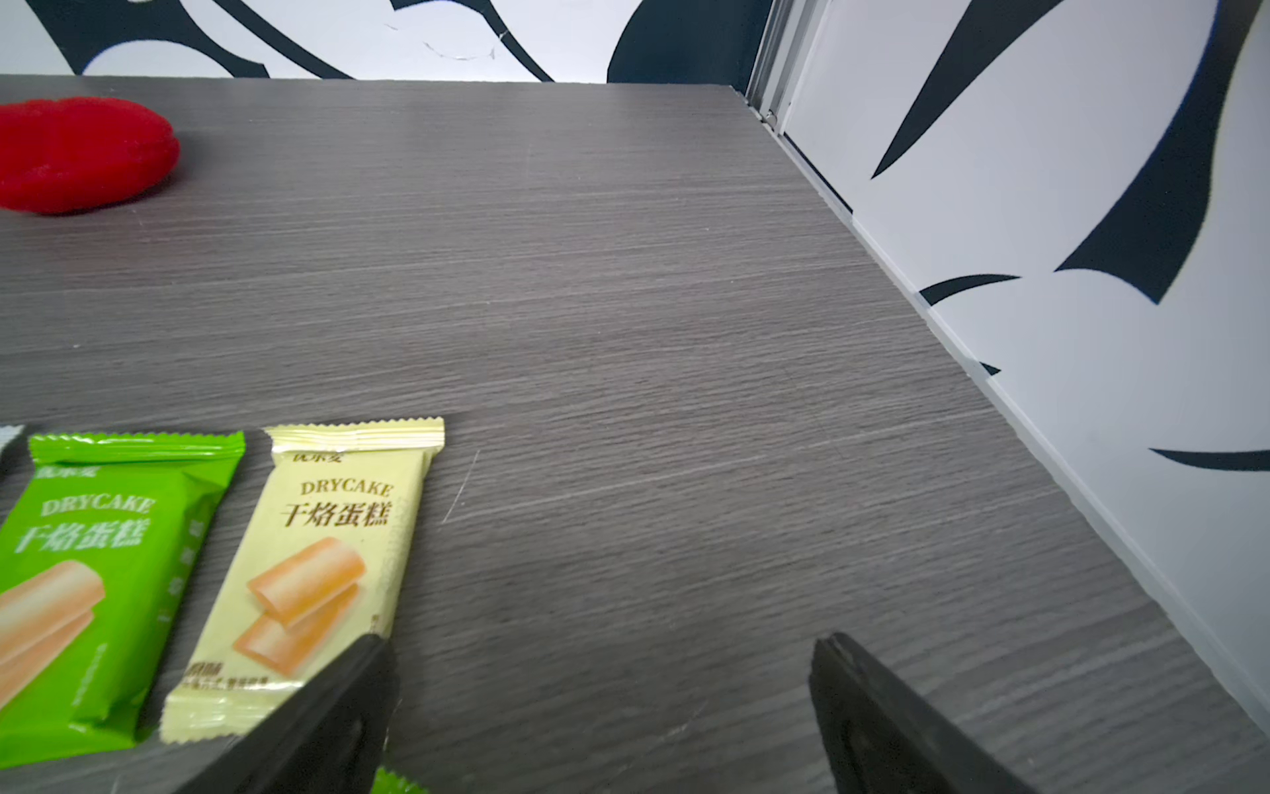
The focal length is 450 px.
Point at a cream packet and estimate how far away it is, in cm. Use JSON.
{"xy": [311, 585], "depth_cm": 12.4}
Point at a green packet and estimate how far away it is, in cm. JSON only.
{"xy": [108, 522], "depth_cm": 12.7}
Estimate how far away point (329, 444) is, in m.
0.15
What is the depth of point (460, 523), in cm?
15.1
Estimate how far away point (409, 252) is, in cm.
22.6
